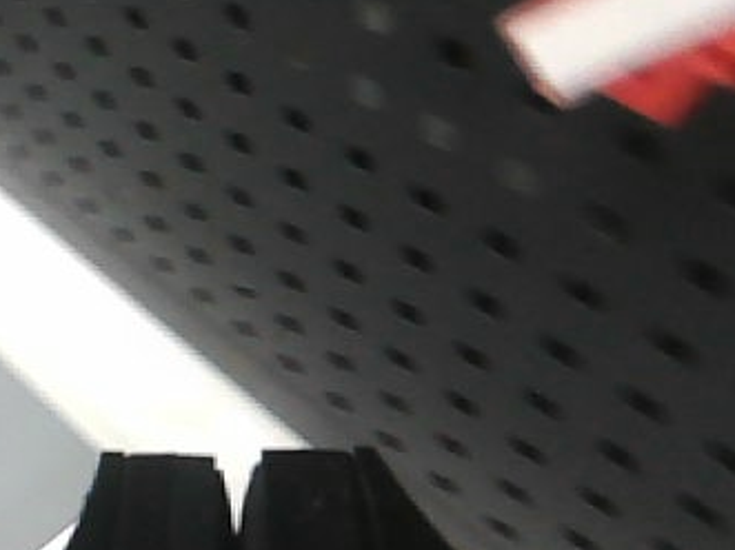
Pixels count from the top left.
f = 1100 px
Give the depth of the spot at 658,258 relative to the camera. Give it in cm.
The spot at 658,258 sits about 18.1 cm away.
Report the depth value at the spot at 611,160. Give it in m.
About 0.177 m.
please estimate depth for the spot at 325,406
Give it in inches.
The camera is 10.8 in from the spot at 325,406.
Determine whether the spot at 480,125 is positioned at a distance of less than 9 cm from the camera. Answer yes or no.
no
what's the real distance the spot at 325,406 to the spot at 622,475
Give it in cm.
Roughly 8.3 cm.
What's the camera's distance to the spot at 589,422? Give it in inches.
I'd say 8.3 in.
